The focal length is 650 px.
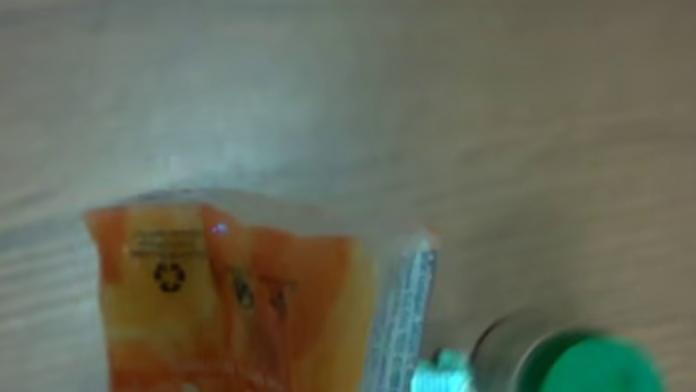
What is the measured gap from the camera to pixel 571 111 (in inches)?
15.44

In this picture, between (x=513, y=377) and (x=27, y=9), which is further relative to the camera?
(x=27, y=9)

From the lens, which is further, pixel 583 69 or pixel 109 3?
pixel 583 69

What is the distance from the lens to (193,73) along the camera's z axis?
0.35m

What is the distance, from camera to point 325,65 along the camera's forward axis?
36.6 cm

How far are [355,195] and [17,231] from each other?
0.593 feet

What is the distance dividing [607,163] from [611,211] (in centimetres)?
2.9

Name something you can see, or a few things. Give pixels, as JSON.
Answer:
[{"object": "orange packet", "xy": [215, 371]}]

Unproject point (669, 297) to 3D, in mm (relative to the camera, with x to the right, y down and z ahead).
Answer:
(196, 62, 398)

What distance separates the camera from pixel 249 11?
1.183 ft

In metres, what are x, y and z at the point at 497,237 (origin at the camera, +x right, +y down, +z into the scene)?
(0.086, 0.024, 0.379)

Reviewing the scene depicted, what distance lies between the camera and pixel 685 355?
1.306 feet

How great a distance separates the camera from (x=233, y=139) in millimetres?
355

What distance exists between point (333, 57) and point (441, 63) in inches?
2.44

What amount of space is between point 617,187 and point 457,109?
0.11 m

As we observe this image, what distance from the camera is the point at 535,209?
385mm

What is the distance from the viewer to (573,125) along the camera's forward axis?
0.39 metres
